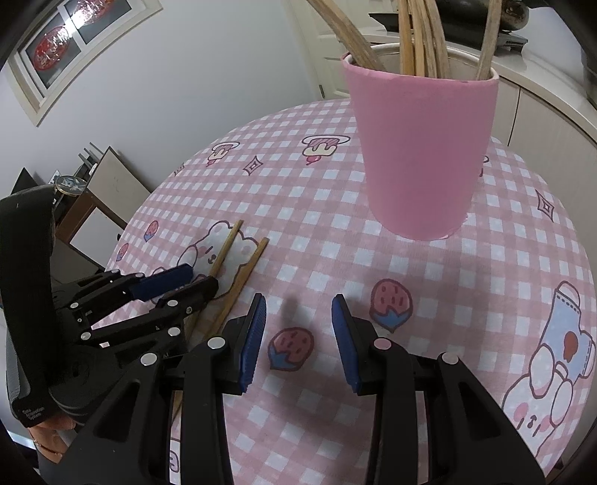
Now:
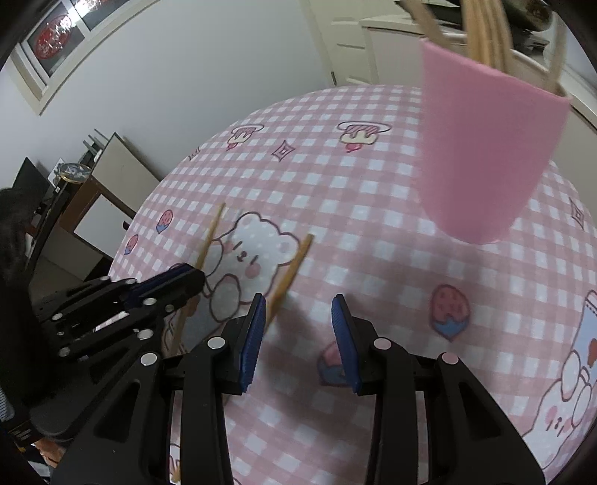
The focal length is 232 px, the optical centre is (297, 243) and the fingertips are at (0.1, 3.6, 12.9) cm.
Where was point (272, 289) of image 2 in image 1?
[233, 286]
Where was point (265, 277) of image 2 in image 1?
[228, 276]
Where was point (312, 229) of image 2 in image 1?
[269, 234]
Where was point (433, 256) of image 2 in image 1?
[376, 253]
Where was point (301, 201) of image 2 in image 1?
[263, 210]
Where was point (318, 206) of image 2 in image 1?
[277, 214]
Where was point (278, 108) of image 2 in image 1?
[253, 125]
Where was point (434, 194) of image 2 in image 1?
[374, 197]
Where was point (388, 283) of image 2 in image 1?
[332, 279]
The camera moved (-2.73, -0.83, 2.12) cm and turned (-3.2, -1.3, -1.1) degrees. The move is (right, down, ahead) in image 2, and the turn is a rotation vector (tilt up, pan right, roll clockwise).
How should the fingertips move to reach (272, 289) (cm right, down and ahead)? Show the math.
Match in image 1: (233, 286)
Lens distortion: small
Corrected for the turn = (233, 286) rotated by (3.2, 1.3, 1.1) degrees = (238, 271)
Disparity in x = 238 - 272 = -34 px
Pixels from centre = 238 - 297 = -59 px
Depth = (focal length * move right - pixels from centre * move ahead) / disparity = (232 * (-2.73) - (-59) * 2.12) / (-34) = (-633.36 - (-125.08)) / (-34) = -508.28 / (-34) = 14.9 cm
Right of the camera = (x - centre x) * depth / focal length = (272 - 297) * 14.9 / 232 = -1.6 cm
Down from the camera = (y - centre y) * depth / focal length = (289 - 243) * 14.9 / 232 = 3.0 cm
From the fingertips = (right, down, depth) - fingertips = (-1.6, 3.0, 14.9) - (0.1, 3.6, 12.9) = (-1.7, -0.6, 2.0) cm
If I closed now, would that point be between the fingertips? no
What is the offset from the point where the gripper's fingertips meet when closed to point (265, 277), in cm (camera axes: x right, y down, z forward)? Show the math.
Match in image 1: (228, 276)
Lens distortion: too large to triangulate
Depth by eye ≈ 15.4 cm
Right of the camera = (x - centre x) * depth / focal length = (265 - 297) * 15.4 / 232 = -2.1 cm
Down from the camera = (y - centre y) * depth / focal length = (277 - 243) * 15.4 / 232 = 2.3 cm
From the fingertips = (right, down, depth) - fingertips = (-2.1, 2.3, 15.4) - (0.1, 3.6, 12.9) = (-2.2, -1.3, 2.5) cm
If I closed now, would that point be between the fingertips? no
